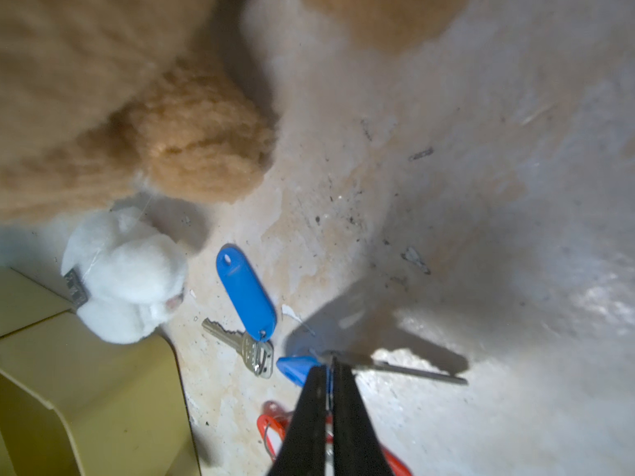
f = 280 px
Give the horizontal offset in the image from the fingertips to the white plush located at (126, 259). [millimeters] It's 90 millimeters left.
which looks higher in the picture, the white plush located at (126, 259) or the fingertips The white plush located at (126, 259) is higher in the picture.
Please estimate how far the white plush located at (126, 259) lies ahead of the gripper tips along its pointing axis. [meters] 0.04 meters in the pointing direction.
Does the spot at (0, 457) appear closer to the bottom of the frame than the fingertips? Yes.
